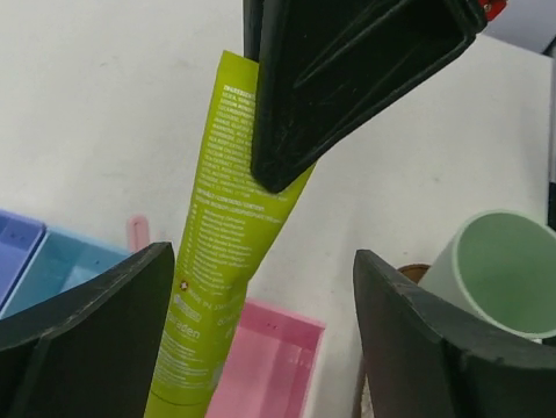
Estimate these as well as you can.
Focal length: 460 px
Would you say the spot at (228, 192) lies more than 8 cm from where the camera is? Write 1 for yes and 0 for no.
1

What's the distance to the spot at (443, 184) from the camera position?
50.9 cm.

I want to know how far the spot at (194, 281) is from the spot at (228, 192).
3.4 cm.

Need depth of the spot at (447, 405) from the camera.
6.7 cm.

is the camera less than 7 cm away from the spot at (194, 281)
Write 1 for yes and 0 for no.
0

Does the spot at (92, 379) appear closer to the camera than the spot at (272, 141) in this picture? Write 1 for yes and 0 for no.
1

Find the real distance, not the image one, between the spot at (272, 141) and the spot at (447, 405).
9.7 cm.

